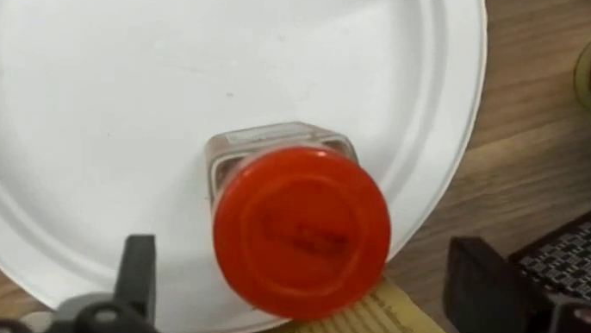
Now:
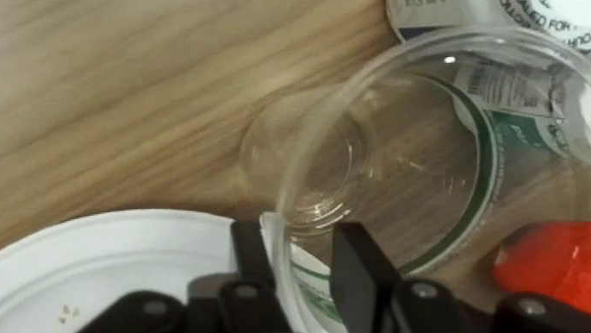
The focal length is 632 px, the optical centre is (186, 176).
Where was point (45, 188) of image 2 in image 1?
out of view
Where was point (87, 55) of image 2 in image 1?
out of view
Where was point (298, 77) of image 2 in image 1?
out of view
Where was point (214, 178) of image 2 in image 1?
out of view
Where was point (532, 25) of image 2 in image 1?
out of view
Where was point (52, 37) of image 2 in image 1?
out of view
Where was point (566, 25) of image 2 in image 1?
out of view
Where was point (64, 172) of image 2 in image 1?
out of view
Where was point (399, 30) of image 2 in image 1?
out of view
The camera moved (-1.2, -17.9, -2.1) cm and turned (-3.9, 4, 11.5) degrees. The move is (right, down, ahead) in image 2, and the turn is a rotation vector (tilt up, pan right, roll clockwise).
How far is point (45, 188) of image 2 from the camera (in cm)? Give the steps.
Same point in image 1: out of view, so can't triangulate
Estimated depth ≈ 24.5 cm
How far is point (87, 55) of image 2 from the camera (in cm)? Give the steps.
Same point in image 1: out of view, so can't triangulate
Estimated depth ≈ 23.7 cm
